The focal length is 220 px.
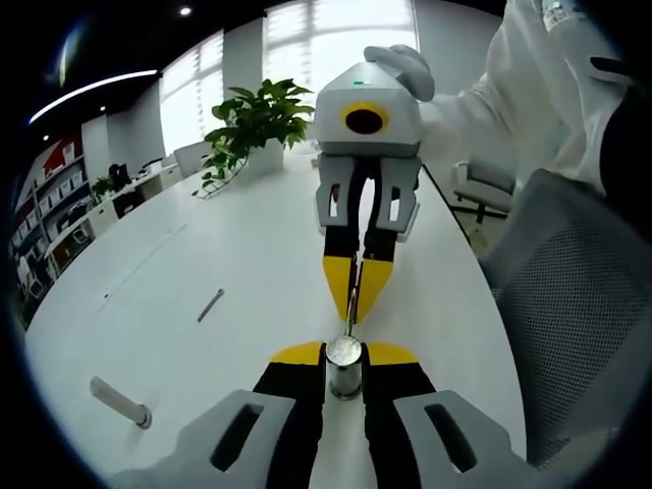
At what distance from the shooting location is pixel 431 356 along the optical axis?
0.160m

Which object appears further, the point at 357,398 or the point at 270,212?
the point at 270,212

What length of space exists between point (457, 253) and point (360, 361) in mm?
246

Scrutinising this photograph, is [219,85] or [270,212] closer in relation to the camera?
[270,212]

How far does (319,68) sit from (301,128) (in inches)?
70.64

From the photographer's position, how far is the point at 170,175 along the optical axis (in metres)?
2.169

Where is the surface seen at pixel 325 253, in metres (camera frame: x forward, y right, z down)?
(0.154, -0.010, 0.003)

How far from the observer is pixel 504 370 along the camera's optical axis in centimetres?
13.0

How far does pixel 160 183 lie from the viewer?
2.060m

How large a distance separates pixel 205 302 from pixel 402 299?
0.756 ft

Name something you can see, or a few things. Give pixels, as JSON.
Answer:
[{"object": "metal pin", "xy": [120, 402]}]

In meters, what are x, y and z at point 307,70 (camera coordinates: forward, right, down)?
(1.748, -0.360, -1.952)

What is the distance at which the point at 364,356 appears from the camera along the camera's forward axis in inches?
3.93

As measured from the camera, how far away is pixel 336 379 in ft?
0.381

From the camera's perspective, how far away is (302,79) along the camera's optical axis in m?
1.820

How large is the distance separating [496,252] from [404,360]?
24.2 cm

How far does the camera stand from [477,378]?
132 mm
